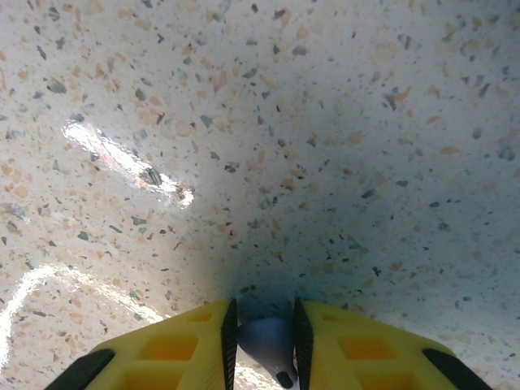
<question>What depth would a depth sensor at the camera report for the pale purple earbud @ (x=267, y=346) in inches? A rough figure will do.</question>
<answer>3</answer>
